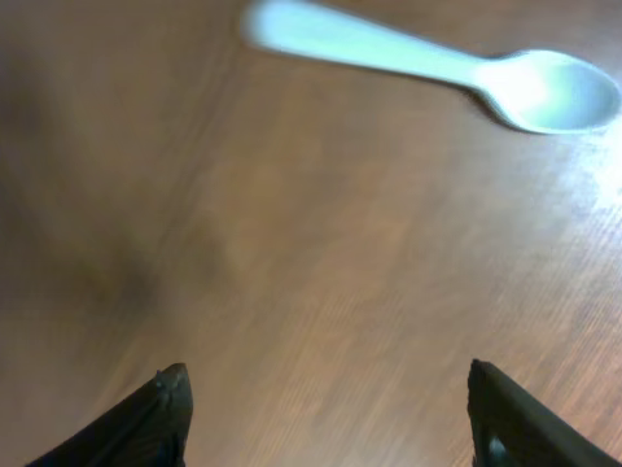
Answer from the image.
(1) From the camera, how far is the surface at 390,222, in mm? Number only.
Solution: 209
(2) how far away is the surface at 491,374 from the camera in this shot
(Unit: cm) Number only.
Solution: 8.4
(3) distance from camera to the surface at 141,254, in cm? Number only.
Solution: 22.3
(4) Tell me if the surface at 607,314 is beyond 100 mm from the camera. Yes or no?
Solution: yes
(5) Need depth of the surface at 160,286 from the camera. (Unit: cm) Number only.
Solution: 22.5
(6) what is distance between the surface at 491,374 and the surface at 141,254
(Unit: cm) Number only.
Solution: 18.8
